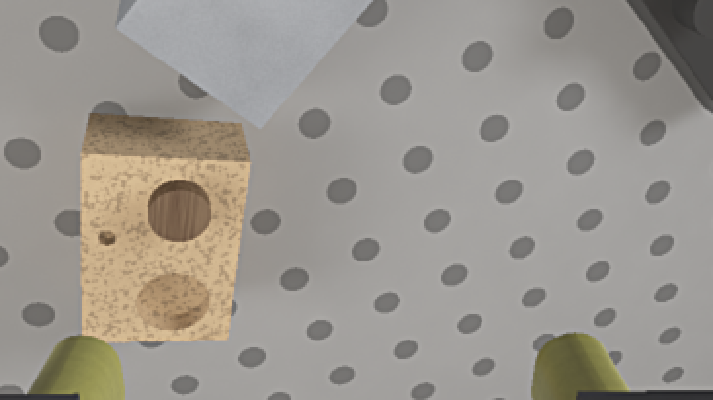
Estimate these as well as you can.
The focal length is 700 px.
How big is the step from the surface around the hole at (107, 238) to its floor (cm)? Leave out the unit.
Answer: 0.5
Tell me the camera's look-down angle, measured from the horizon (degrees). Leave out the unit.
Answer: 55
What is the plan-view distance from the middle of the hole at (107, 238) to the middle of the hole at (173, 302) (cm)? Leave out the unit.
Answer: 3.9
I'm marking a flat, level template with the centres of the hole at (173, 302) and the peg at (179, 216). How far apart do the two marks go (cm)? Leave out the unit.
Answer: 4.5
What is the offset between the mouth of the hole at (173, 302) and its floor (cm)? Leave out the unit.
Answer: 0.9
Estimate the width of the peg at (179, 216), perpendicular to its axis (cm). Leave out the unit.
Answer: 2.2
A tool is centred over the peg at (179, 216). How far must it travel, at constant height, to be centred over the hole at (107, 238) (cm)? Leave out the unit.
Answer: 2.9
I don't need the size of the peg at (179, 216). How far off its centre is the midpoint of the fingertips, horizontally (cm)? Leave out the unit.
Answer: 4.6
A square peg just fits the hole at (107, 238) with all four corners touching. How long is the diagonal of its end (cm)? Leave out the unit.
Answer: 0.6
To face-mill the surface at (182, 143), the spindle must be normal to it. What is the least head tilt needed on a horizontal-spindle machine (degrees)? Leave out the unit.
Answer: 0
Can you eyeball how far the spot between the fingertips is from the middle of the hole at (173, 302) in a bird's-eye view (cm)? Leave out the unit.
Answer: 8.7
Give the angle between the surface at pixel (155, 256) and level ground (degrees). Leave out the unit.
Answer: 0
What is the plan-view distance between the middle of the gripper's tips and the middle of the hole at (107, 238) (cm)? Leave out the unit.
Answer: 7.2
